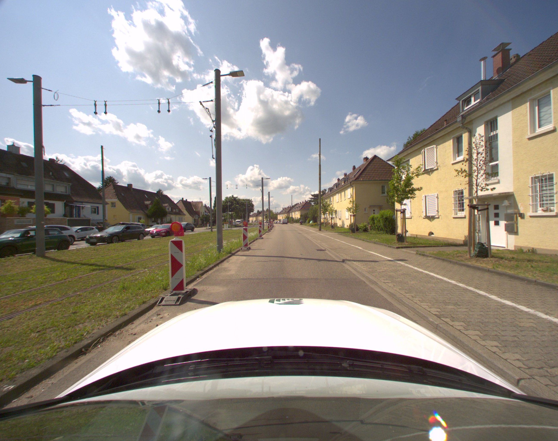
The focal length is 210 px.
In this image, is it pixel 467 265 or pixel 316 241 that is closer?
pixel 467 265

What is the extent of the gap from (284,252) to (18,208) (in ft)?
92.6

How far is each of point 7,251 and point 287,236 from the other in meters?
15.7

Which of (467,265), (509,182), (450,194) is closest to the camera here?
(467,265)

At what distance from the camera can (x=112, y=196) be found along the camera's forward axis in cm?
4081

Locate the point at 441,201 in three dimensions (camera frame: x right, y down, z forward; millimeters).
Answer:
(9376, -1042, 12357)

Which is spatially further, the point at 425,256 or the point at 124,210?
the point at 124,210

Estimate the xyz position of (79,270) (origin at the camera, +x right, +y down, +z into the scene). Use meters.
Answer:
(-7.11, 1.75, 7.31)

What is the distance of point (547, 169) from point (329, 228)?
22.2m

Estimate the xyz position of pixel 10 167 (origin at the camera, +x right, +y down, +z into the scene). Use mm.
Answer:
(-33378, -6300, 25596)

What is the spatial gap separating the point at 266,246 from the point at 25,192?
32.6 metres

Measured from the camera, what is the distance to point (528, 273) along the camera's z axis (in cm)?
495

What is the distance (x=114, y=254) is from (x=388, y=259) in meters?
13.1

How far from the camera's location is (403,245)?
1010 cm

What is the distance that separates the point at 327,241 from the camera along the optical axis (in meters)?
13.5

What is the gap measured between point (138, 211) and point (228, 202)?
22.8m

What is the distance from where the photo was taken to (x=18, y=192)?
78.9 ft

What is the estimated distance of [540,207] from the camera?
25.1 feet

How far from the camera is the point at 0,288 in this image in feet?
17.3

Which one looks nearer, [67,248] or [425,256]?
[425,256]

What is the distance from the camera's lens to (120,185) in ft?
148

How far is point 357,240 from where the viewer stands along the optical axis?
1408 centimetres

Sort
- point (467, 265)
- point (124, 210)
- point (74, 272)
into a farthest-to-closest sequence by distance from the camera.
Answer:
point (124, 210)
point (74, 272)
point (467, 265)
